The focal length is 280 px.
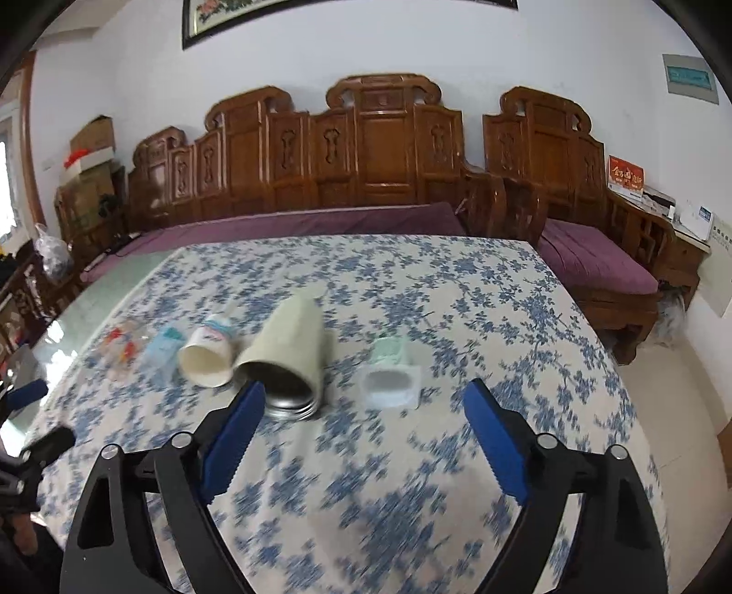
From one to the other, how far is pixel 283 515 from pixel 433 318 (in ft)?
1.053

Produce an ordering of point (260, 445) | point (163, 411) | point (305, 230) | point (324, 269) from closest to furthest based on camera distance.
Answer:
1. point (260, 445)
2. point (163, 411)
3. point (324, 269)
4. point (305, 230)

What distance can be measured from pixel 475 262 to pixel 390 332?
269mm

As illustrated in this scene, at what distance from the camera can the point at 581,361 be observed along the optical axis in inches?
11.97

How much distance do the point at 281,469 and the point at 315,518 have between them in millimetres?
60

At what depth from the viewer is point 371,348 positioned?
361 millimetres

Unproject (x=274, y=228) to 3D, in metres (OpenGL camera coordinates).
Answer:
(-0.374, 0.284, -1.090)

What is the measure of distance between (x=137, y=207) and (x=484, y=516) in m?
2.229

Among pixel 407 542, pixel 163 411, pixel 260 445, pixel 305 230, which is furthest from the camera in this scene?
pixel 305 230

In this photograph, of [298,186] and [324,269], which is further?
[298,186]

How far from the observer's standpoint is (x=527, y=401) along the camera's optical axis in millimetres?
270

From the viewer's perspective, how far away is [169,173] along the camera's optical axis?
4.238 ft

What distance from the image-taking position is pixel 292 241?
664mm

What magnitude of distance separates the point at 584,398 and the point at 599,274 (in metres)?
0.654

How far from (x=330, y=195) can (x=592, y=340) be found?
1.173 meters

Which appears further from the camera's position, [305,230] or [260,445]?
[305,230]

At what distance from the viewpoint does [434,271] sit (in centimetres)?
51.3

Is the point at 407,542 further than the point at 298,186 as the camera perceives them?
No

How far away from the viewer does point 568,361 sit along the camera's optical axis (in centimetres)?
30.8

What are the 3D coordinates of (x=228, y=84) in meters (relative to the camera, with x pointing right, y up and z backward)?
(-0.732, 1.157, -1.062)

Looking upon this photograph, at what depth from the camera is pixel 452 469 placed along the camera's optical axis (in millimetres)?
219

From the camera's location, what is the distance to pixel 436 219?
1036 mm

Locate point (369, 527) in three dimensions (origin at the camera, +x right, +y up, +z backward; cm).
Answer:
(0.4, -19.4, -17.9)
